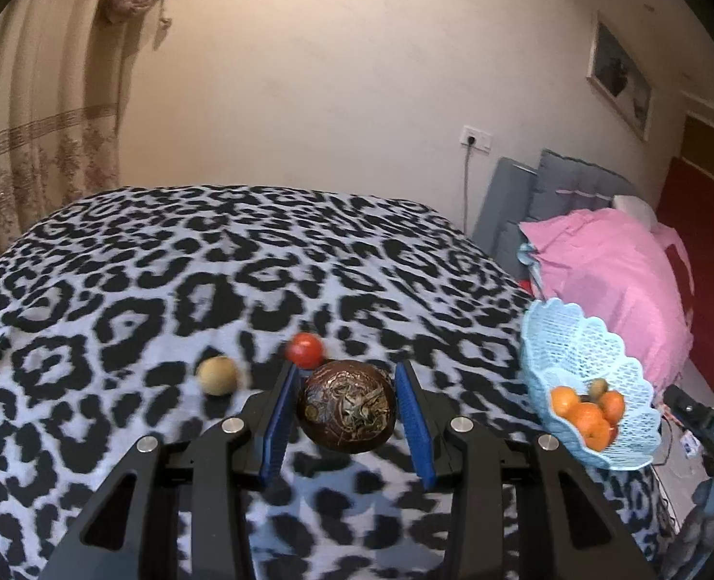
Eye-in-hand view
> In three-dimensional space, how far apart are point (195, 183) and point (215, 315)?
A: 24.4 inches
B: 40.6 inches
B
> How distant is point (391, 122) from point (379, 398)?
A: 47.0 inches
B: 99.6 inches
A
> Please tell me the depth of point (345, 262) as seen from the camera.
A: 13.2 inches
B: 26.3 inches
C: 104.1 inches
D: 52.3 inches
A
> Depth reading at point (391, 122)?
A: 88.0 inches
B: 41.6 inches
B
> What's the range from the camera to point (379, 398)?
A: 4.3 inches
B: 2.8 inches
A
> Depth reading at point (314, 86)?
A: 125.6 inches
B: 235.4 inches
C: 35.8 inches
D: 67.0 inches
C
> Which one is closer to the lens, point (315, 277) or point (215, 315), in this image?
A: point (315, 277)
B: point (215, 315)
B
> Compute the depth of point (195, 183) in camera coordinates.
A: 9.0 inches
B: 39.3 inches
C: 4.3 inches
D: 18.8 inches
B
